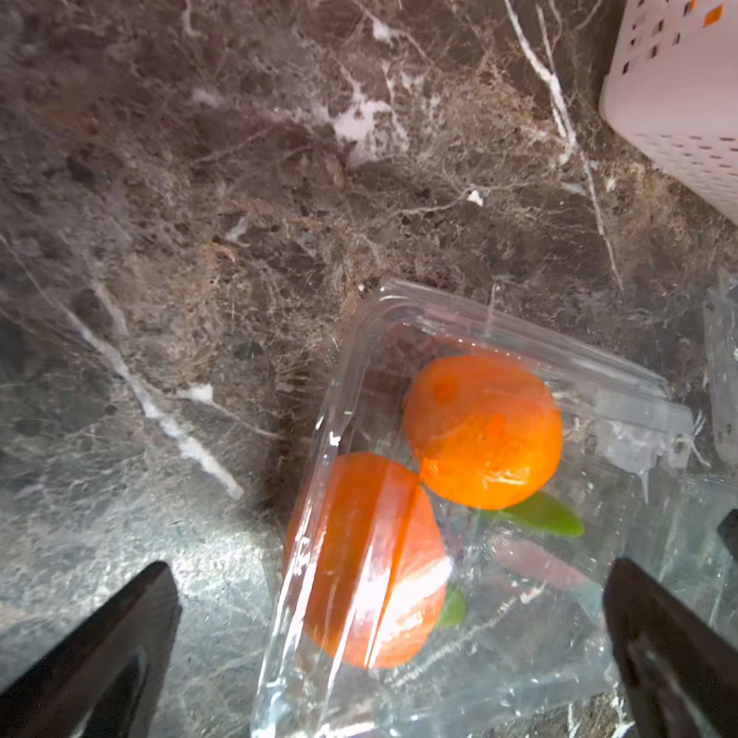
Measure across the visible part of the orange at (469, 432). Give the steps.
True size ≈ 5.9 cm
Edges: (405, 432), (561, 432)
Apparent size = 561 - 405 = 156 px
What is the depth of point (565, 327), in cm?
24.9
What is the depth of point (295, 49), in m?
0.16
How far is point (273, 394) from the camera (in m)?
0.17
